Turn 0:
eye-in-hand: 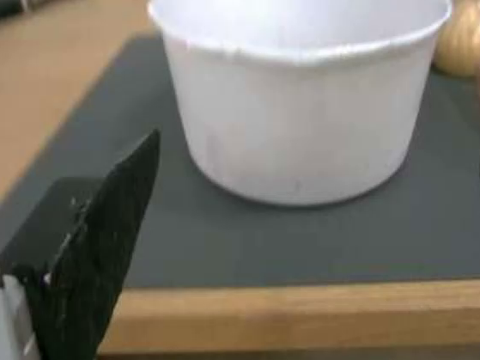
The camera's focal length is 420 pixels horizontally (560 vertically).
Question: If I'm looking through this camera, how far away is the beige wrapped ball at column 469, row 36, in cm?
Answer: 42.3 cm

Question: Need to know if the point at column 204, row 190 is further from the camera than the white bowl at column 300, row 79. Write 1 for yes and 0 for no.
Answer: 1

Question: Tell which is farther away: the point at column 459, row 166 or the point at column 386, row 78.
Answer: The point at column 459, row 166

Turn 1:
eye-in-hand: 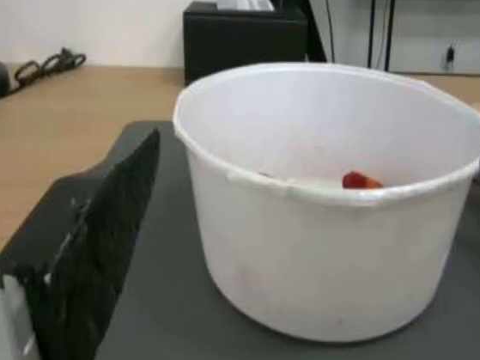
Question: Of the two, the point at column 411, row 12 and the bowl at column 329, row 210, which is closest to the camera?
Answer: The bowl at column 329, row 210

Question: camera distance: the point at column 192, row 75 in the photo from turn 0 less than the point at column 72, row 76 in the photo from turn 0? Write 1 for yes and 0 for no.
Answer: 1

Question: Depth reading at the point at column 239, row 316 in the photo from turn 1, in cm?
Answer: 30.0 cm

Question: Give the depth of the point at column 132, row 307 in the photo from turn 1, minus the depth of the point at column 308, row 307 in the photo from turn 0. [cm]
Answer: 6.8 cm

